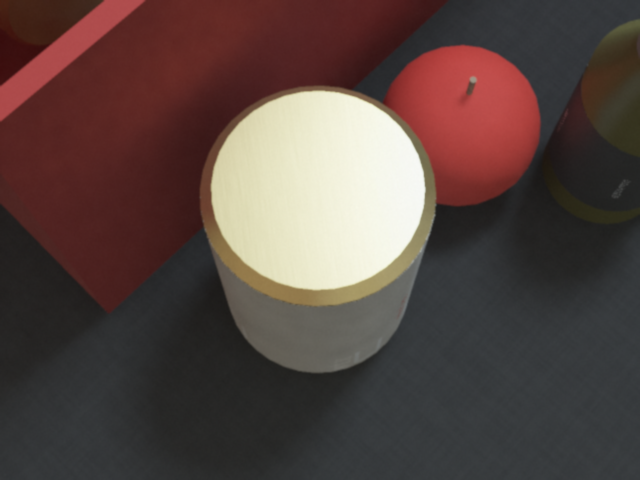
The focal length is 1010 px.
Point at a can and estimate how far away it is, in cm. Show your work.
Pixel: (317, 224)
Opposite edges: (200, 191), (420, 261)
Apparent span = sqrt((420 - 200)**2 + (261 - 191)**2) = 231 px
Physical span ~ 7.2 cm
Distance from the camera = focal length * physical span / apparent span = 1010 * 7.2 / 231 = 31.5 cm
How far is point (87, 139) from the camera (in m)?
0.30
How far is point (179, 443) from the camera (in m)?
0.40
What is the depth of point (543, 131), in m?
0.44
